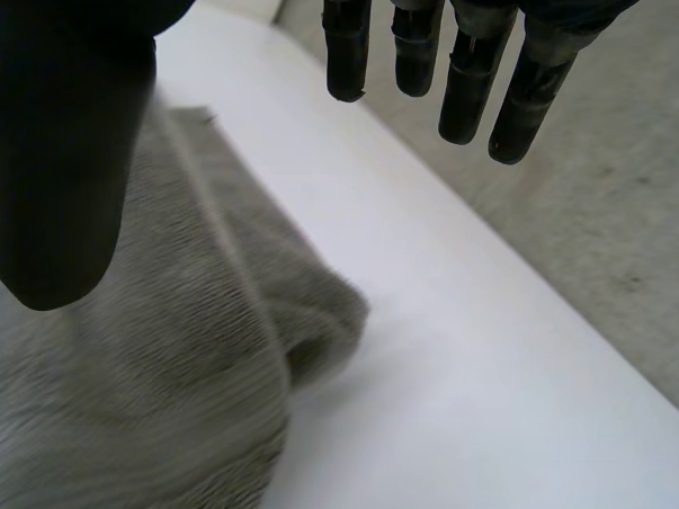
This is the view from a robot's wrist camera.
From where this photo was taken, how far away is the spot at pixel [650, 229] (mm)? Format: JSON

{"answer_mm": 526}

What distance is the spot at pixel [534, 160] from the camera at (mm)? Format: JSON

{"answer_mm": 603}

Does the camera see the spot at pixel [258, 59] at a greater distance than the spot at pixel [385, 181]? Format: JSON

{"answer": true}

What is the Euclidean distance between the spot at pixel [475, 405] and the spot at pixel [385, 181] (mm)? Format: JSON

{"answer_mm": 327}

